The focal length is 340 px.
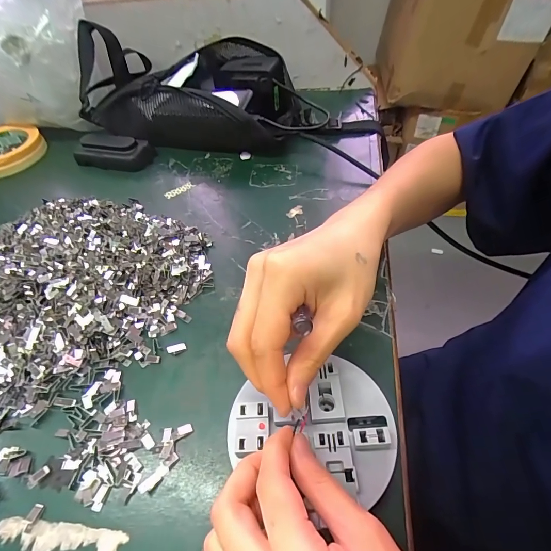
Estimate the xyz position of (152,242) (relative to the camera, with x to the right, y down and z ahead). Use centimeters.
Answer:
(-11.8, -3.1, 33.1)

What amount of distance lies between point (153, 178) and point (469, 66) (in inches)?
48.08

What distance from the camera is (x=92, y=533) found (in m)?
0.203

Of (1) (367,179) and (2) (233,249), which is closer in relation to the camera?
(2) (233,249)

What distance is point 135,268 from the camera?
0.314m

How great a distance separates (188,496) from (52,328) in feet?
0.563

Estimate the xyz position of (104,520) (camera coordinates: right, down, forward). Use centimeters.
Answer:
(-10.2, 14.7, 20.6)

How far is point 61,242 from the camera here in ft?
1.100

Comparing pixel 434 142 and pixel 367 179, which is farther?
pixel 367 179

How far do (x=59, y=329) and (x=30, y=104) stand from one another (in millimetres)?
376

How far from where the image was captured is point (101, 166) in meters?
0.460

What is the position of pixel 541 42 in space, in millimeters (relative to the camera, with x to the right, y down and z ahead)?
(858, -751, 1111)

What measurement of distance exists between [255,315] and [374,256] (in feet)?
0.258

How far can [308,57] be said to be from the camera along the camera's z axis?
1.691 ft

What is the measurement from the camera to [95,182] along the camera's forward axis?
46.3 centimetres

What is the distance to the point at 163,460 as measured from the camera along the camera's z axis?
22.3 cm

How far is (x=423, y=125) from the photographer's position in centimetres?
130.8

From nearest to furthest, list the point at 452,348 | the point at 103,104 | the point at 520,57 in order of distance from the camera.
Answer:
the point at 452,348 → the point at 103,104 → the point at 520,57

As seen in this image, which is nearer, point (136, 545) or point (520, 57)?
point (136, 545)

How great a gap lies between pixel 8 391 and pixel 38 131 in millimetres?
420

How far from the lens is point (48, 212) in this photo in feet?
1.250

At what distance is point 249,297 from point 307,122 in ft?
1.171

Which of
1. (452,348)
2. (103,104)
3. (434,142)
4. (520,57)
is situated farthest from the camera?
(520,57)
